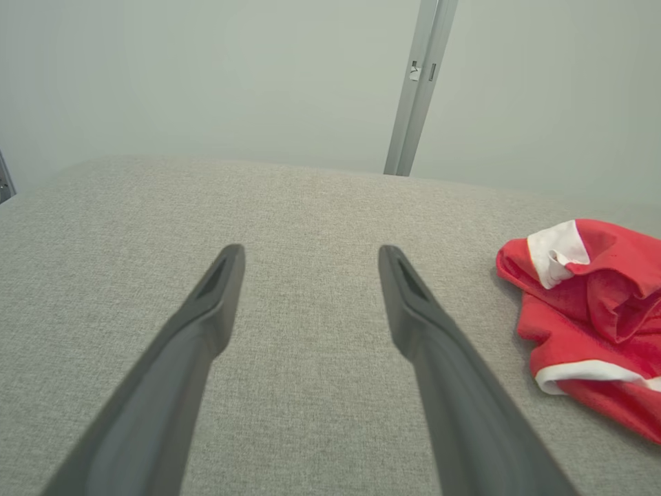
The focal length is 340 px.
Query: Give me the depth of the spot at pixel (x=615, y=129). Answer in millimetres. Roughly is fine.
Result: 796 mm.
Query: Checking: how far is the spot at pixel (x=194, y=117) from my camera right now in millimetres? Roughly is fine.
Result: 737 mm.
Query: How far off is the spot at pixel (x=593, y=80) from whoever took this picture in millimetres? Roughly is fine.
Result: 734 mm.
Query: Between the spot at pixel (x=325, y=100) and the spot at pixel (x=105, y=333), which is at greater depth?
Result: The spot at pixel (x=325, y=100).
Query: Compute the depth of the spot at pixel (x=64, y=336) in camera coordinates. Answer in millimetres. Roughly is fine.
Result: 206 mm.
